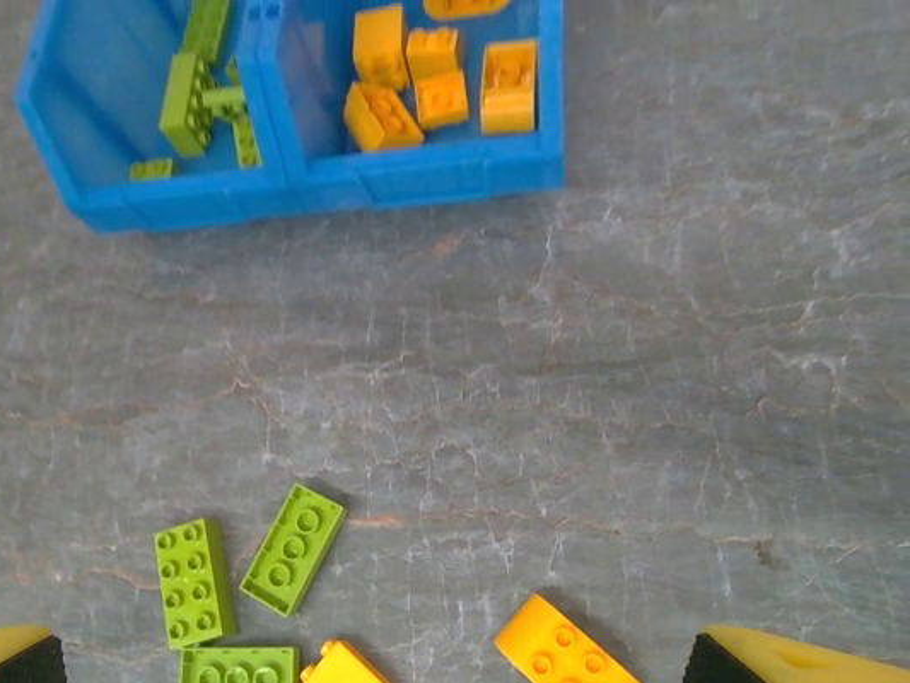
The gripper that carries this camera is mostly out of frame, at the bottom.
Operator: Relative to where the hand is now, is the bin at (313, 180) left or right?
Robot: left
Operator: Looking down the gripper's axis, how far ahead of the tips is the bin? Round it.
Robot: around 33 centimetres
Operator: Determine the vertical component, in the gripper camera image, of the bin's offset from the gripper's pointing line. Round it.
Robot: up 2 centimetres
